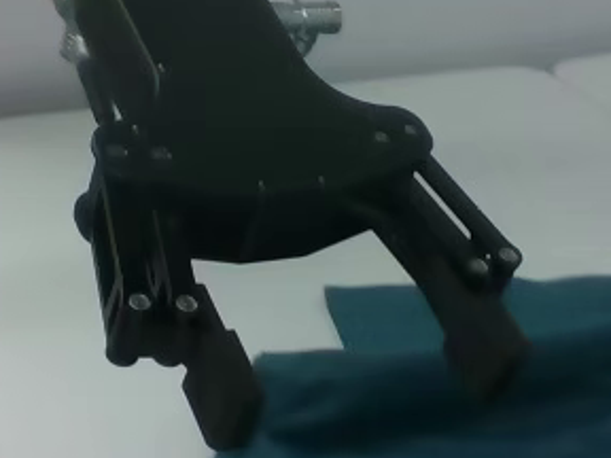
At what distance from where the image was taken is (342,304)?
613 millimetres

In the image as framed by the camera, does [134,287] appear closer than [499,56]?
Yes

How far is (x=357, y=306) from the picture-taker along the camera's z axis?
611 mm

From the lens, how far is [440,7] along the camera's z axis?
93.3 centimetres

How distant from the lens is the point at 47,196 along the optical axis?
2.378 ft

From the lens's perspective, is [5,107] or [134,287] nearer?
[134,287]

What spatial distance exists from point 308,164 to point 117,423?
24.0 cm

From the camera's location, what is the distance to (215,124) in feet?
1.057

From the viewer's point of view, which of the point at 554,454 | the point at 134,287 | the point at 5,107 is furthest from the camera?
the point at 5,107

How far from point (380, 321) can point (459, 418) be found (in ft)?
0.274

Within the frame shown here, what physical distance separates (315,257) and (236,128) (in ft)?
1.112

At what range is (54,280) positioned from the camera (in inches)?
25.01

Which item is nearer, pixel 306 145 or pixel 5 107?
pixel 306 145

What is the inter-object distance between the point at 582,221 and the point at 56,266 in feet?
0.924

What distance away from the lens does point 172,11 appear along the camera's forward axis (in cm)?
34.8

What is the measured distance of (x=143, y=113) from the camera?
0.322 meters

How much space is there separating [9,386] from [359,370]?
0.150m

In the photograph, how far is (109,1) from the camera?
352 millimetres

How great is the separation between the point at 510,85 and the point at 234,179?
1.993ft

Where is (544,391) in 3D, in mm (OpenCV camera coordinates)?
(101, 69, 545)

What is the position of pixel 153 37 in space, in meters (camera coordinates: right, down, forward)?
(-0.040, -0.051, 0.340)

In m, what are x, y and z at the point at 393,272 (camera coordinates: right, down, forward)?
(0.044, 0.022, 0.649)

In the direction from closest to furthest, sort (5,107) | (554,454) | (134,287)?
1. (134,287)
2. (554,454)
3. (5,107)
